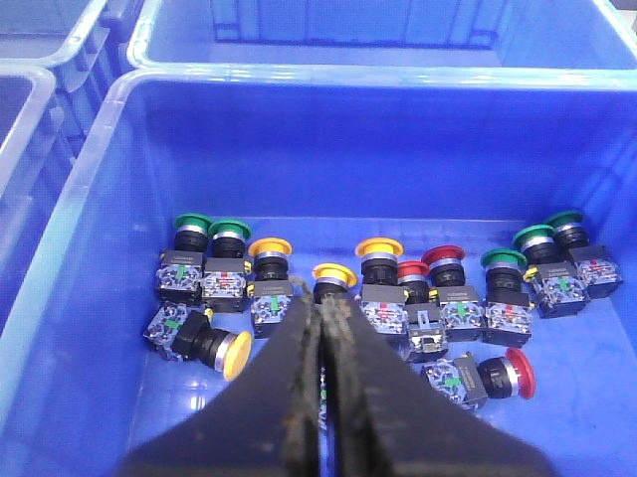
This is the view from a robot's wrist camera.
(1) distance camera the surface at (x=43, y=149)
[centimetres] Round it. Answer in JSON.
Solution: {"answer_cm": 34}
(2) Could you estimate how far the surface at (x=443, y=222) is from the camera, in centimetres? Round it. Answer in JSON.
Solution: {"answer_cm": 48}
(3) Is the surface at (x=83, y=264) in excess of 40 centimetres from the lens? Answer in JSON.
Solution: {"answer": false}
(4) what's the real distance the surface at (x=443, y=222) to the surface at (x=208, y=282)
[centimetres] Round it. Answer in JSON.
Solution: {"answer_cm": 23}
